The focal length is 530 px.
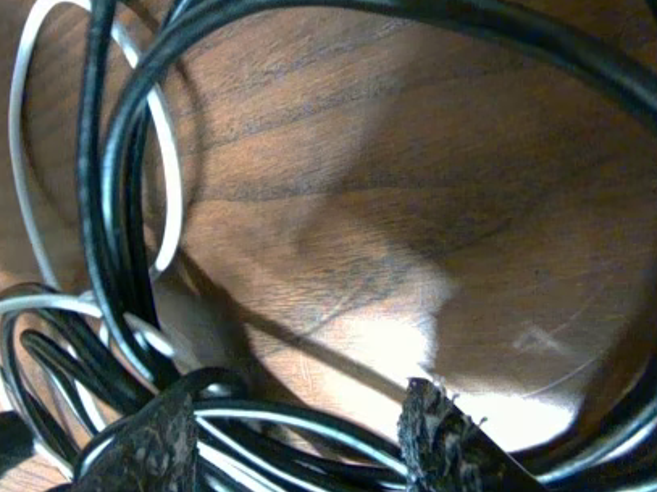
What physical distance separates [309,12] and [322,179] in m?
0.029

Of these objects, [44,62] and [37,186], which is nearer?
[44,62]

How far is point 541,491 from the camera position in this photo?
0.062 meters

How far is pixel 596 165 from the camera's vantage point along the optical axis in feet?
0.252

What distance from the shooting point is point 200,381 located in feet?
0.403

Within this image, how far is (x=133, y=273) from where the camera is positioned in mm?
122

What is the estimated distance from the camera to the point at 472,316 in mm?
95

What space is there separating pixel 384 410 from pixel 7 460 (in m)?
0.095

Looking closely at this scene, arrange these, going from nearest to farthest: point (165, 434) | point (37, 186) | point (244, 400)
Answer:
point (165, 434)
point (244, 400)
point (37, 186)

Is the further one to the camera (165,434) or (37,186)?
(37,186)

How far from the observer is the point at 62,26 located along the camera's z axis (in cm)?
11.8

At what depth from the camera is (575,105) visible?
7.5cm

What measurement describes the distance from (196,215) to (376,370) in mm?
53

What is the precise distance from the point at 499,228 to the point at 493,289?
1.1 centimetres

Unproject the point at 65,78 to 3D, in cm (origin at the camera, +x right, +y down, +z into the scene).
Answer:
(-6.5, -4.1, 12.4)

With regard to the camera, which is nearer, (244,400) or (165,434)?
(165,434)

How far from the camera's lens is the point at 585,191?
0.079m

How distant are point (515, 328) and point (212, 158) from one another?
68mm

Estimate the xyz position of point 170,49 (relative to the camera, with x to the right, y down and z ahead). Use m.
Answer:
(-0.030, -0.037, 0.096)

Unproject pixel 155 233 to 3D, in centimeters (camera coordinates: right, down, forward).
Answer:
(-4.3, -0.3, 12.8)

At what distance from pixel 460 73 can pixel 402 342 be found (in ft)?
0.168

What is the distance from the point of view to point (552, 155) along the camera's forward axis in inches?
3.11

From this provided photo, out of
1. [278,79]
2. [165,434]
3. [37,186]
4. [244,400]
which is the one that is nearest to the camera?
[165,434]
